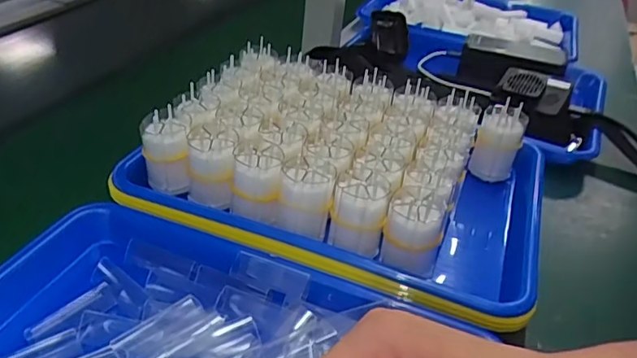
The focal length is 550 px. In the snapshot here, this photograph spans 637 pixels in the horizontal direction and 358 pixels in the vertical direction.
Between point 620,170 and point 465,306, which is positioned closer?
point 465,306

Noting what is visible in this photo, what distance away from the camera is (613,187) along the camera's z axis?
22.51 inches

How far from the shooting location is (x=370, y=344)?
0.699 feet

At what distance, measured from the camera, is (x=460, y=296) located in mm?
365

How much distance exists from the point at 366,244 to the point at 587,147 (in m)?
0.306

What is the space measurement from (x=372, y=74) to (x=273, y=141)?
155 millimetres

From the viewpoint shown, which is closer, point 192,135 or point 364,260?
point 364,260

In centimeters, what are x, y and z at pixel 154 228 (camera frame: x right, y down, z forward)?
(-12.3, 3.7, 41.5)

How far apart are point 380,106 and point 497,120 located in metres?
0.106

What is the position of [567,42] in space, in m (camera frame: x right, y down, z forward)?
(0.414, -0.226, 0.918)

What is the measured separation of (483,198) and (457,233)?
7.7cm

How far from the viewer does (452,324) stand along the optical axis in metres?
0.363

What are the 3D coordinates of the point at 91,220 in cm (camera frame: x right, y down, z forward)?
(-16.9, 3.1, 41.1)

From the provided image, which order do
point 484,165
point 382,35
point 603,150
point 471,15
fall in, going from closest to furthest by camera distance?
point 484,165
point 603,150
point 382,35
point 471,15

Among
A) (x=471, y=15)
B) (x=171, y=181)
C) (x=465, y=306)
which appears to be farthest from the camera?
(x=471, y=15)

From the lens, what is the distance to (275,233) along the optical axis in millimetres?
393

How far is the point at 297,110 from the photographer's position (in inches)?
18.70

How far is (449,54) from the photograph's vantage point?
2.580 ft

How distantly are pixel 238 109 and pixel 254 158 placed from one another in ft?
0.256

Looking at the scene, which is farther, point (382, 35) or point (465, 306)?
point (382, 35)

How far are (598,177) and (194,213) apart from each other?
418mm

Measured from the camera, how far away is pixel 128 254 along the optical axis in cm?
40.6

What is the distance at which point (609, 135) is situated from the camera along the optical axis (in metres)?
0.599
